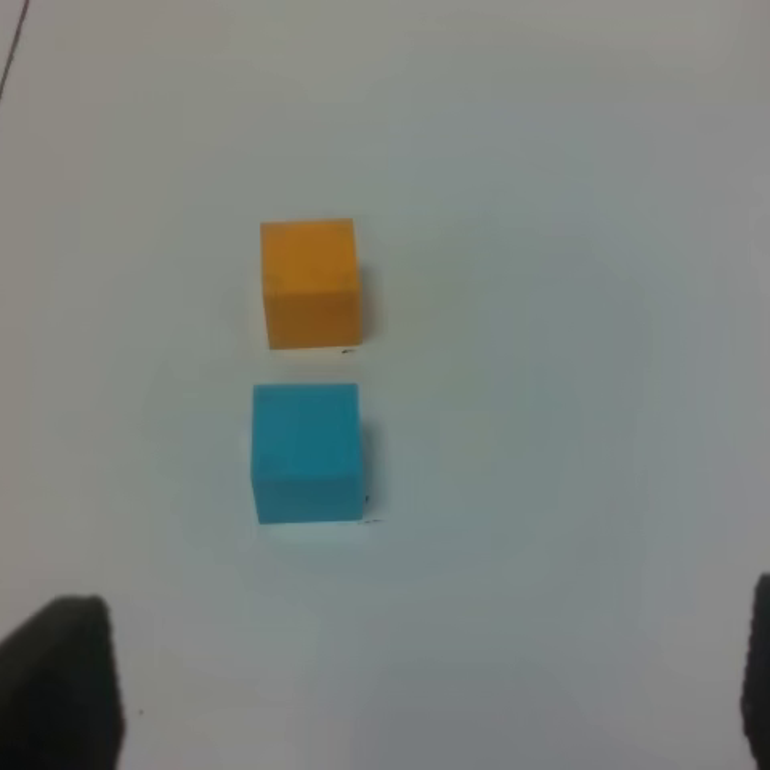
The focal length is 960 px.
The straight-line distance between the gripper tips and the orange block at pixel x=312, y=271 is 30.4cm.
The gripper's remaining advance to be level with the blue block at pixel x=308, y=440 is 22.8cm.
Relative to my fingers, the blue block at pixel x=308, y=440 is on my left.
